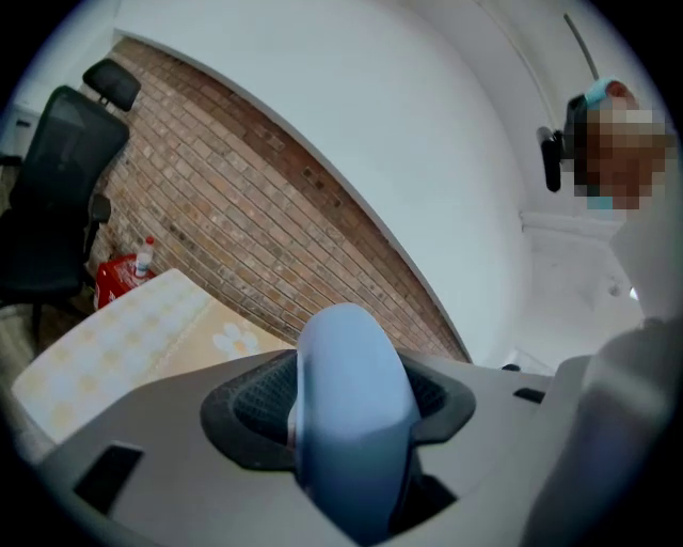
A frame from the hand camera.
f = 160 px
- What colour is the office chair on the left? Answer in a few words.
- It is black.
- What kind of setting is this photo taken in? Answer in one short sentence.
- It is an indoor room with a brick-patterned wall.
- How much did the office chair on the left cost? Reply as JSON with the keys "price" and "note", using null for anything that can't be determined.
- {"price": null, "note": "The chair's price can't be told from the photo."}
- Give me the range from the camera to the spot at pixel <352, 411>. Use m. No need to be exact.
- 0.07 m
